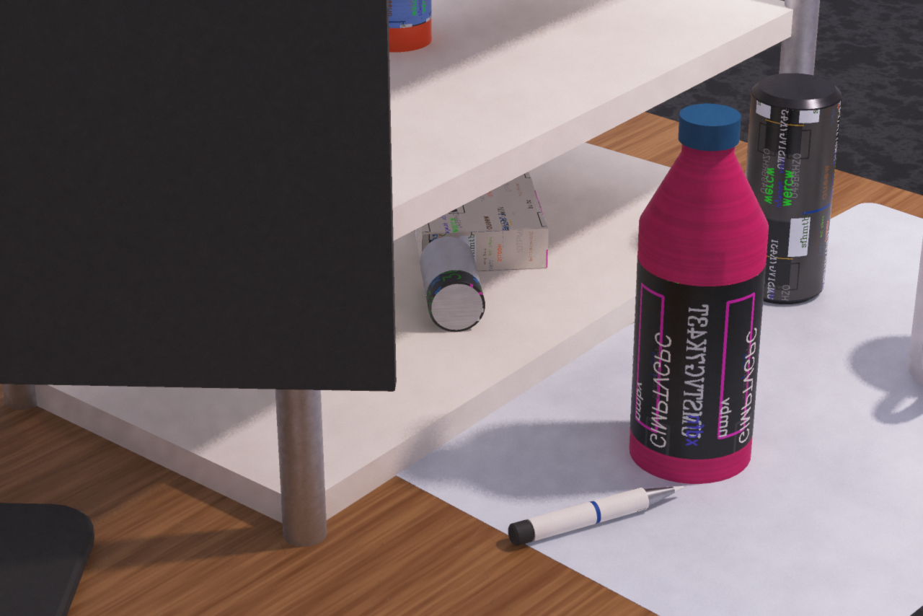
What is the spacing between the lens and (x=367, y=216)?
2.593 ft

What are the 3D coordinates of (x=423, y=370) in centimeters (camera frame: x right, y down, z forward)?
(-2.1, 3.5, 107.3)

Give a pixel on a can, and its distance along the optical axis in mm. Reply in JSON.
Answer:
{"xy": [794, 178], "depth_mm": 1138}

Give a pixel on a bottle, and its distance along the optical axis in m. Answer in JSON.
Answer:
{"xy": [699, 309], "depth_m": 0.953}

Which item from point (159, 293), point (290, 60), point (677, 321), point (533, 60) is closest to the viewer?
point (290, 60)

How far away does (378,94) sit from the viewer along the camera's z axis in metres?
0.766

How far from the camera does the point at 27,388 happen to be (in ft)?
3.496

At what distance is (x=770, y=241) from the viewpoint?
1.160 meters

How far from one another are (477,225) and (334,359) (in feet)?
1.207

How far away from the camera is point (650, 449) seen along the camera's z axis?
3.287ft

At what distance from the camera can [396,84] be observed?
1.091 meters

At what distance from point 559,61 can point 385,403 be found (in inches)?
9.24

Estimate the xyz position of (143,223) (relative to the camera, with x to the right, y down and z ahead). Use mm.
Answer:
(-132, -35, 796)

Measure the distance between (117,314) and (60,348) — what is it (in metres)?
0.031

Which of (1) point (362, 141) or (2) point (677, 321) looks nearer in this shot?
(1) point (362, 141)

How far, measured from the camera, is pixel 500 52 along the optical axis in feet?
3.735

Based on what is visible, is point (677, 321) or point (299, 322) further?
point (677, 321)

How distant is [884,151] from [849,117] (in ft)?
0.556

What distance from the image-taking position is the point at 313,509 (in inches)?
37.09
